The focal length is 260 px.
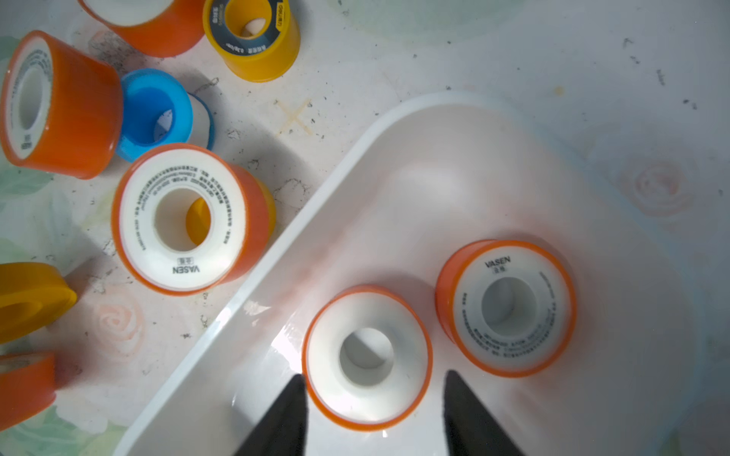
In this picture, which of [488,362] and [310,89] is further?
[310,89]

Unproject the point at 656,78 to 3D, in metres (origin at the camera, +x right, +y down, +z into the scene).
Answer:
(0.192, -0.099, 0.172)

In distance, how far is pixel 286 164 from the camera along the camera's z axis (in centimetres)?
17.5

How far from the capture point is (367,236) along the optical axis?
171mm

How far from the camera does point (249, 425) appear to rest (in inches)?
6.61

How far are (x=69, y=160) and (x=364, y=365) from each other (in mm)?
205

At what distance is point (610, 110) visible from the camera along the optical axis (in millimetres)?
172

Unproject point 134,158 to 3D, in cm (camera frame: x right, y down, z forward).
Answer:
(-14.2, -4.4, 15.6)

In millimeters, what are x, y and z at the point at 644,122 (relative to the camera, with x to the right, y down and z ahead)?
(184, -71, 171)

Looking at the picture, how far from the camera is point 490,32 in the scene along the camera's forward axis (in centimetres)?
17.5

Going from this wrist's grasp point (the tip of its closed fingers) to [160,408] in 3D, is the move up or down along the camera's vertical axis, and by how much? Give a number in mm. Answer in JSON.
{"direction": "down", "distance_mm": 18}

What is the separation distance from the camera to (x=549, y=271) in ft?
0.457

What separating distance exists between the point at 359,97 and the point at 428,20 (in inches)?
2.71

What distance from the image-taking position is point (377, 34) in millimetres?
177

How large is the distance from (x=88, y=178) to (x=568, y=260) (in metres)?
0.293

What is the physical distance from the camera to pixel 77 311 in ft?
0.574

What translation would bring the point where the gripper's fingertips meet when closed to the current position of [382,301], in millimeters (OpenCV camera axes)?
(7, -17, 47)

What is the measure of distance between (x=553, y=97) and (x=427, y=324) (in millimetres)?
165

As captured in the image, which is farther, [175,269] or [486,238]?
[486,238]

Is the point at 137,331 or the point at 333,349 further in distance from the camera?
the point at 137,331

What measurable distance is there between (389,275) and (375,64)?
0.135m

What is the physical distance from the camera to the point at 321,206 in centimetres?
11.3

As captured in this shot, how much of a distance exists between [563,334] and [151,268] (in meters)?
0.222

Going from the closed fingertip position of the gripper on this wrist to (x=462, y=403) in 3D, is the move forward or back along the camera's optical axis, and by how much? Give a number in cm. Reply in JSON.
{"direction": "back", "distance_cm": 1.9}

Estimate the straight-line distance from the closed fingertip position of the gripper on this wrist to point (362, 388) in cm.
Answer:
5.0
